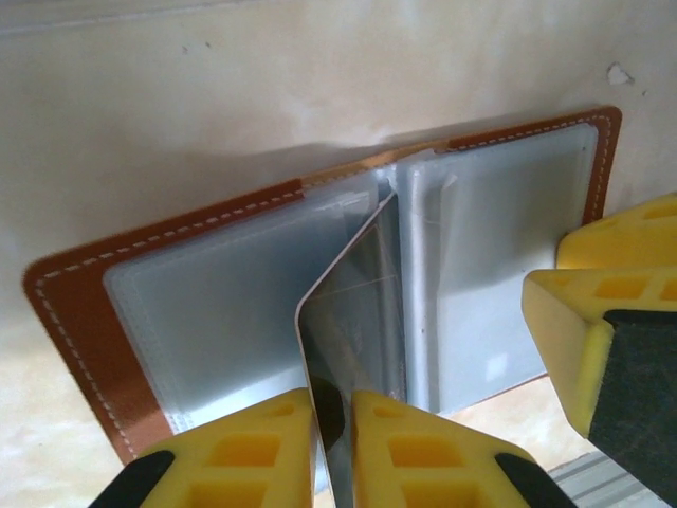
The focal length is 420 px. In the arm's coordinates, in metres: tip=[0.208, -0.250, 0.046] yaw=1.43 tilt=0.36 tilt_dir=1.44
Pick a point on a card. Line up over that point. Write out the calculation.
Card: at (354, 319)
Going straight down, the gripper lands at: (335, 409)
Offset right in the image ≈ 0.008 m
Offset up in the image ≈ 0.018 m
Image right, in the arm's axes = (cos(yaw), sin(yaw)) = (cos(1.43), sin(1.43)) = (0.140, 0.990)
Image up, in the arm's axes = (-sin(yaw), cos(yaw)) = (-0.990, 0.140)
Move = offset right · image right + offset up · image up = 0.008 · (0.140, 0.990) + 0.018 · (-0.990, 0.140) = (-0.017, 0.010) m
New position = tip + move = (0.208, -0.250) + (-0.017, 0.010) = (0.191, -0.240) m
Distance to move = √((-0.017)² + 0.010²) = 0.01972 m
Lined up before moving (within 0.02 m)? 0.01972 < 0.02, so yes
